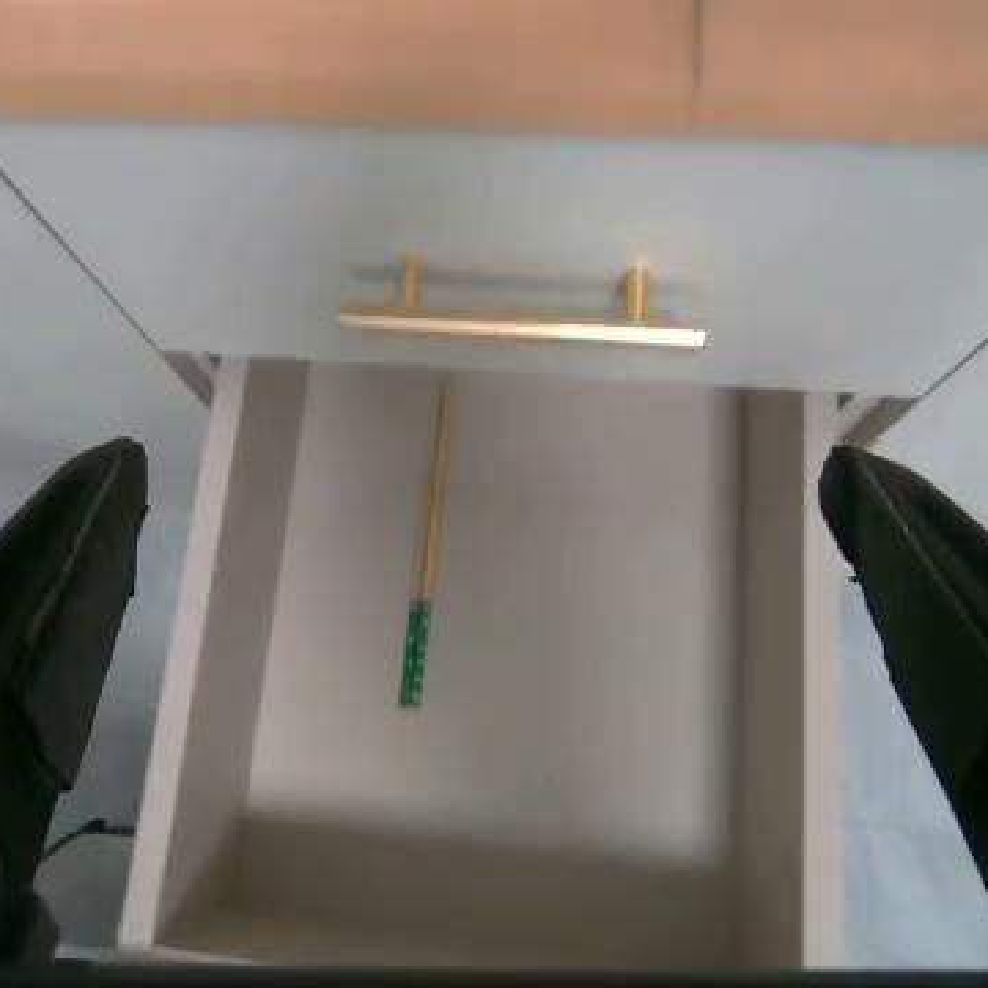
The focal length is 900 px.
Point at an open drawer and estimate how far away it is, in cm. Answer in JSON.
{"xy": [618, 660], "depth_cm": 62.6}
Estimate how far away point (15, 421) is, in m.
0.650
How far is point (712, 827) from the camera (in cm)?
59.3
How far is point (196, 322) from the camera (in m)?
0.449
